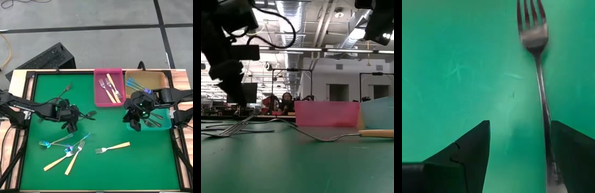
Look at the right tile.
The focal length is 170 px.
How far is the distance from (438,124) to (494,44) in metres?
0.10

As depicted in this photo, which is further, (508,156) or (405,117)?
(405,117)

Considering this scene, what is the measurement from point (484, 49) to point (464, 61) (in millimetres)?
24

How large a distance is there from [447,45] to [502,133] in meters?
0.11

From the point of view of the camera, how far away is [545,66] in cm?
15.8

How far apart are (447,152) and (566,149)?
5.5cm

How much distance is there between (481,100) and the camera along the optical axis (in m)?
0.17

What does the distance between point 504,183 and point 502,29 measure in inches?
5.71

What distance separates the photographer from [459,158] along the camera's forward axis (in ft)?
0.20

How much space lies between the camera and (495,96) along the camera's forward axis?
0.17m

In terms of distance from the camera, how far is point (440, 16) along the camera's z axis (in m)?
0.19

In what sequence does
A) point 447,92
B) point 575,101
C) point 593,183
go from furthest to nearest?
point 447,92 → point 575,101 → point 593,183

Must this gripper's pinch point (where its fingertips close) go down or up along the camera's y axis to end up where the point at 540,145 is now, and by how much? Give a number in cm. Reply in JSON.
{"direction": "down", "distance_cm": 2.2}

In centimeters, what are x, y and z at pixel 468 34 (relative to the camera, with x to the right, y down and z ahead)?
(-3.1, -6.5, 18.2)

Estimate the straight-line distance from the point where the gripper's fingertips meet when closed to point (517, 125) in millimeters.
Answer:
47

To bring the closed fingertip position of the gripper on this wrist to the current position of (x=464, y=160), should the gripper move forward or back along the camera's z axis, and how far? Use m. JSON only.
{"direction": "back", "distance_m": 0.048}

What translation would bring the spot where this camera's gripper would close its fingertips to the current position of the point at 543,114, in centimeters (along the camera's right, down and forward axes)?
(2.5, -0.4, 4.2)

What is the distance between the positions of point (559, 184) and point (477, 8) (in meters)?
0.18

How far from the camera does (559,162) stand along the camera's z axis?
0.09 meters

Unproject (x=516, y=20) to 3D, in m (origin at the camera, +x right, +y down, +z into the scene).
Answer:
(0.018, -0.075, 0.172)

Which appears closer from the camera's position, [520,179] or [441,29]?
[520,179]

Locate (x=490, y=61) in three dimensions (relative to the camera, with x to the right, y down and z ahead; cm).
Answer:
(-0.8, -3.5, 17.2)

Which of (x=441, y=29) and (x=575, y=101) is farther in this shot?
(x=441, y=29)

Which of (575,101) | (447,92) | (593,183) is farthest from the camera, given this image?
(447,92)

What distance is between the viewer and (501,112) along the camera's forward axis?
0.529ft

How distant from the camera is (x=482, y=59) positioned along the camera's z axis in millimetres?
174

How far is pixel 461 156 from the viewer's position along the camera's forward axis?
0.207 feet
